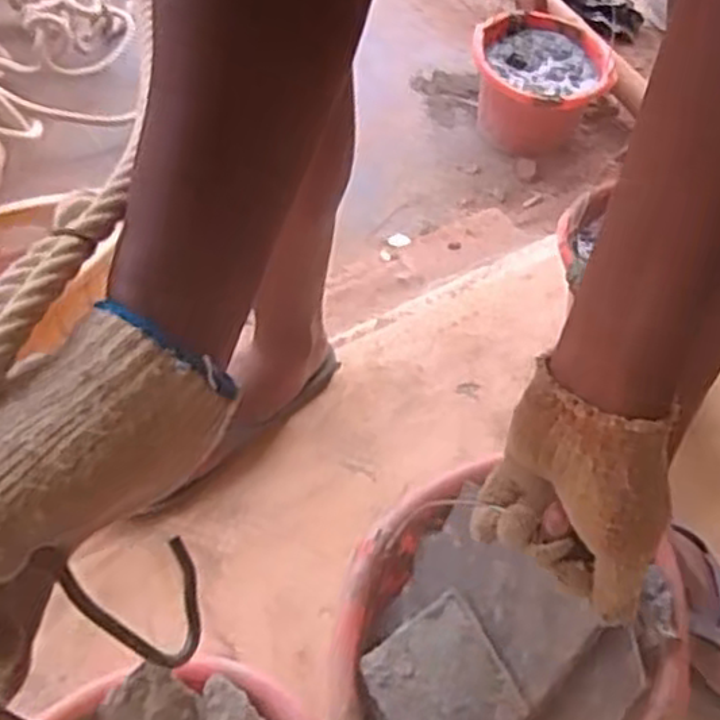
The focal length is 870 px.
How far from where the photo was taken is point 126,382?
35.3cm

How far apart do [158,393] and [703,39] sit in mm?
275

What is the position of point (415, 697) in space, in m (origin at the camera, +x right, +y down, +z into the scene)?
(0.043, 0.215, 0.611)

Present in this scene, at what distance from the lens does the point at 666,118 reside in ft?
1.243

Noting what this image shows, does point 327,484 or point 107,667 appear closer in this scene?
point 107,667

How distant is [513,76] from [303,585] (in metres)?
0.836

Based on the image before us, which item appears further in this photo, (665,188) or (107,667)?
(107,667)

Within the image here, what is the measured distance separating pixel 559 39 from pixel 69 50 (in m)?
0.765

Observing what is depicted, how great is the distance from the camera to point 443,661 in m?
0.609

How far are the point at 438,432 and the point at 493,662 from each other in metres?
0.390

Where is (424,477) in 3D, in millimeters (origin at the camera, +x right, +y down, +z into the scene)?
(74, 117, 935)

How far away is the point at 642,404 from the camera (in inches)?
15.80

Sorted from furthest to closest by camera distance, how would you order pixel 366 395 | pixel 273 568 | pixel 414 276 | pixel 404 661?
pixel 414 276, pixel 366 395, pixel 273 568, pixel 404 661

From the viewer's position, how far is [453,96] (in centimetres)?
148.9

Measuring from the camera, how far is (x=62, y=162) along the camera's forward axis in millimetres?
1293

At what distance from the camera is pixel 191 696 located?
0.650m

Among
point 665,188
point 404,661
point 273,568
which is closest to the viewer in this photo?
point 665,188

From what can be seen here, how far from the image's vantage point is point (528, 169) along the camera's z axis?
4.486 feet

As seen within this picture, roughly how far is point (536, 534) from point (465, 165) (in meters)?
0.999

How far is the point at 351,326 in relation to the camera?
1.069 m

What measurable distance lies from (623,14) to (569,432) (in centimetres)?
157.0

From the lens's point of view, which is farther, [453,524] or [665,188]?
[453,524]

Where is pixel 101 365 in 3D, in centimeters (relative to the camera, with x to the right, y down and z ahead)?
(-9.2, -0.1, 35.5)
